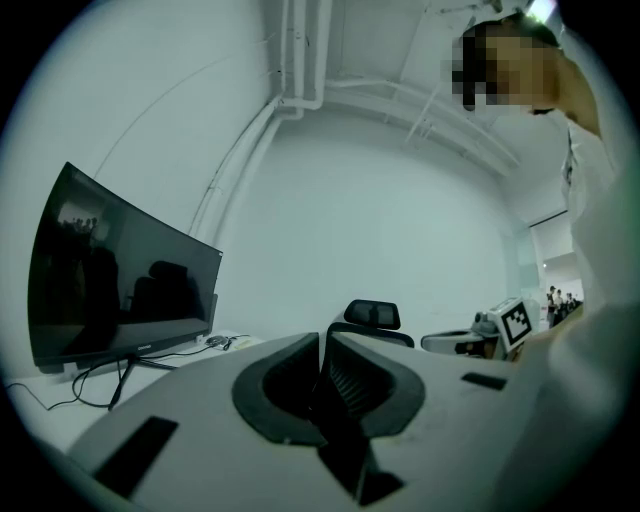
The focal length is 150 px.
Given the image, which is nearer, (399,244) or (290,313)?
(290,313)

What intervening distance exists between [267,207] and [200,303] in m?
0.867

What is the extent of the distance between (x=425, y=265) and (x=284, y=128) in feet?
6.822

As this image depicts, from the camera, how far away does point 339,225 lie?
1137 millimetres

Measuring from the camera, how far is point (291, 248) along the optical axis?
1066 mm

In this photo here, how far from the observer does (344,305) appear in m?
0.996

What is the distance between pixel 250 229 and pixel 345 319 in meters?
0.935

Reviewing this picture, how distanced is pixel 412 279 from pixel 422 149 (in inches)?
72.63

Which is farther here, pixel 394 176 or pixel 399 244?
pixel 394 176

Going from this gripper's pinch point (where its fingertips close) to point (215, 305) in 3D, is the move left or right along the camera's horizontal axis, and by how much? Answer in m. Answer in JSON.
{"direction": "left", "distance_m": 0.600}

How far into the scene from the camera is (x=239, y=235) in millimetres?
1053

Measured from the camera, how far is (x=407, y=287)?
1.048m

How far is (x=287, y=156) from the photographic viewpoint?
129.7 centimetres

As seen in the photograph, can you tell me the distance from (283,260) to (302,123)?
173.0 cm

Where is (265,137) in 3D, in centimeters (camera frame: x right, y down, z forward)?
(-48.9, -104.8, 107.2)

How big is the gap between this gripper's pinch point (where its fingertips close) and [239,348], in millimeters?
829

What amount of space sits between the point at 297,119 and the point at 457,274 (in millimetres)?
2192

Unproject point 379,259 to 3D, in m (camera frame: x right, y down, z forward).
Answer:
(0.438, 0.021, 1.089)

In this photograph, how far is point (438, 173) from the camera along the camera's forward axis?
1451 mm

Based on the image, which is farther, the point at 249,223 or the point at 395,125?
the point at 395,125

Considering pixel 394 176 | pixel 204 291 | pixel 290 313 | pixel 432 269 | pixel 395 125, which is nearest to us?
pixel 204 291

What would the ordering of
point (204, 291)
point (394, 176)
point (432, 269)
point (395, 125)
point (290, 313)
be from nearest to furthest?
point (204, 291) < point (290, 313) < point (432, 269) < point (394, 176) < point (395, 125)

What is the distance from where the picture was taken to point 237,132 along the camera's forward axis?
77.9 cm

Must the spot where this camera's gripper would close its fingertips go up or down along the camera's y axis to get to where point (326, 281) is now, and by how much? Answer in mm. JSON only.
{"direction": "down", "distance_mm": 118}

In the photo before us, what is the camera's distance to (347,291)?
3.340 feet

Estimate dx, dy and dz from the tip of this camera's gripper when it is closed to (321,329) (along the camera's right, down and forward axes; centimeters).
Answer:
(-0.6, 43.8, 84.5)

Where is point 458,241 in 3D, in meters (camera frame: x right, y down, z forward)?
(1.378, -0.153, 1.200)
